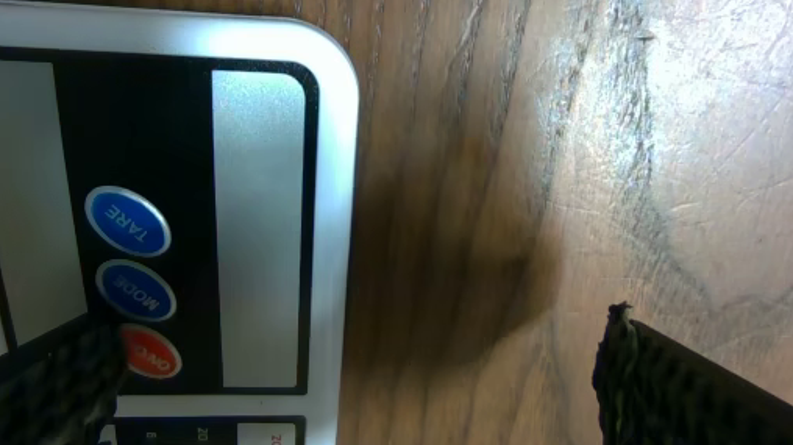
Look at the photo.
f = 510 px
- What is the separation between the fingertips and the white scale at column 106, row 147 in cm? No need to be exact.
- 6 centimeters
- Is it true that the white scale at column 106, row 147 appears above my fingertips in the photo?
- yes
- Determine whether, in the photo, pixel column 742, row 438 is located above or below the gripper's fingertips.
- below
